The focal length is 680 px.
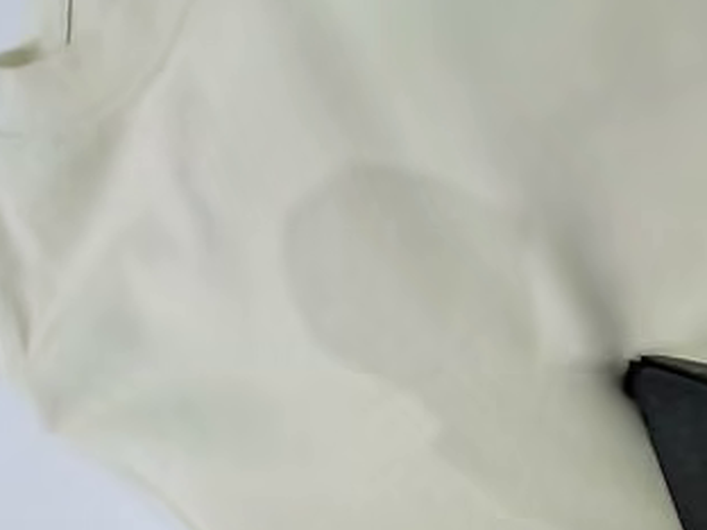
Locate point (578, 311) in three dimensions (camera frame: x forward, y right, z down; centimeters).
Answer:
(10.2, 3.3, 0.7)

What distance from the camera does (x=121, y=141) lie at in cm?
20.3

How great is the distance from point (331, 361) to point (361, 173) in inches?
1.46

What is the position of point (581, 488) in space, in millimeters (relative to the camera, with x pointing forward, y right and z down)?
(100, 34, 34)

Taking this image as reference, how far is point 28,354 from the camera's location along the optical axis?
0.869 ft

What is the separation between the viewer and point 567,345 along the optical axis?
10.2 cm

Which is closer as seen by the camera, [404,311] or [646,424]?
[646,424]

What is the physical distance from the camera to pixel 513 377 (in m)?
0.11

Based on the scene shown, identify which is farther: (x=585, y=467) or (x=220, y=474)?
(x=220, y=474)

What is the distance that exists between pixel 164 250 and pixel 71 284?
6.7 centimetres

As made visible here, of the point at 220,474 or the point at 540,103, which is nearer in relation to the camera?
the point at 540,103

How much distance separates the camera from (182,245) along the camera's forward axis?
17.8cm

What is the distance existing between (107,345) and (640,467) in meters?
0.17

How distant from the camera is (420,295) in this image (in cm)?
12.1

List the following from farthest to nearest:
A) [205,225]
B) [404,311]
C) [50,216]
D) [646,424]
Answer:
[50,216] → [205,225] → [404,311] → [646,424]

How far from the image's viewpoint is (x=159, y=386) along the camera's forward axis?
194 millimetres

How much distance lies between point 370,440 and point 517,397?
0.115 ft

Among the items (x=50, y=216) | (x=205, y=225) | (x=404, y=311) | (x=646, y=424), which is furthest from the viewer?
(x=50, y=216)

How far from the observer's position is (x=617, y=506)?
96mm

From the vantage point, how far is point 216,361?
0.557 feet

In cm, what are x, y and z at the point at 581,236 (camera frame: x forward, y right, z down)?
(10.3, 3.3, -0.4)

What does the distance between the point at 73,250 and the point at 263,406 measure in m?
0.11
